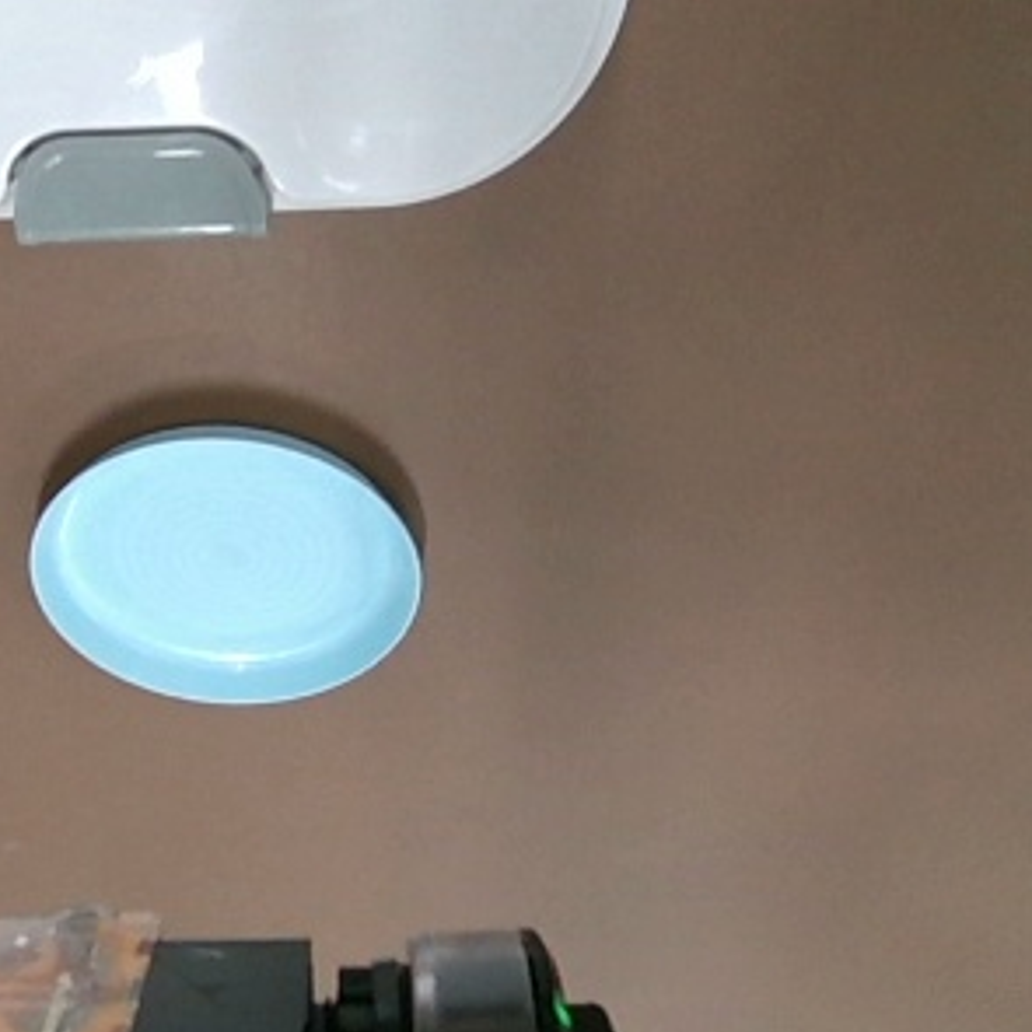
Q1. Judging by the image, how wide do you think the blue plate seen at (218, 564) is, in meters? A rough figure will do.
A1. 0.19m

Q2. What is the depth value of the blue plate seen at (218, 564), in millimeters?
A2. 664mm

